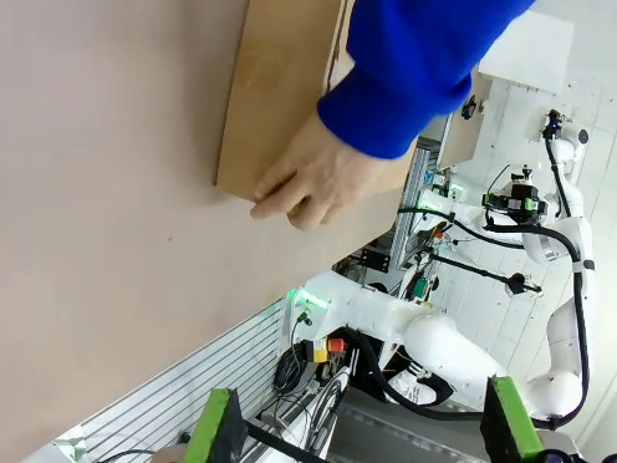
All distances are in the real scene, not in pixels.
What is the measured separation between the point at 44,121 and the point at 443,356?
85.1cm

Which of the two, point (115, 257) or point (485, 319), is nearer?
point (115, 257)

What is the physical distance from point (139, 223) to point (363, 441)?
129.64 inches

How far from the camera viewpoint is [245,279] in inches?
22.48

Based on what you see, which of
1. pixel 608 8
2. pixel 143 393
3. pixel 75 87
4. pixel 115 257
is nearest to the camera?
pixel 75 87

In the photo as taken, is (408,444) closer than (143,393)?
No

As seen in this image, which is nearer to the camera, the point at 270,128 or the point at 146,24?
the point at 146,24

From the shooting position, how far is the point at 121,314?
386mm

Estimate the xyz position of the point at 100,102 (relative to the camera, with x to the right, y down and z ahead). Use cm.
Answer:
(-15.3, -9.6, 30.0)

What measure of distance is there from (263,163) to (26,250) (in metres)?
0.229

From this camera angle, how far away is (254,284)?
59.7 cm

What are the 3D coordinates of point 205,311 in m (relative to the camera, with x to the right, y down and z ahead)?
(-0.120, 0.092, 0.511)

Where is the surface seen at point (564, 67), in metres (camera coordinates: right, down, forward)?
(1.219, -0.809, 1.838)

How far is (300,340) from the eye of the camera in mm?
1113

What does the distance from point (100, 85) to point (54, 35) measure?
0.186 ft

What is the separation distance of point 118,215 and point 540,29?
218.0cm

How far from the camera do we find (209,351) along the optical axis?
31.67 inches

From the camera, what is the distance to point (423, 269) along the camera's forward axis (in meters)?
2.343

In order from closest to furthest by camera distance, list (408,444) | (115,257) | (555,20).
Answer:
(115,257) < (555,20) < (408,444)

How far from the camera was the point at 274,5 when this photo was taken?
381 mm

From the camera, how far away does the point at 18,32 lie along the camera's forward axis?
0.725ft

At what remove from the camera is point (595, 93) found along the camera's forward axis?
2.657 metres

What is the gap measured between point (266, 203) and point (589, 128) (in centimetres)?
317.1
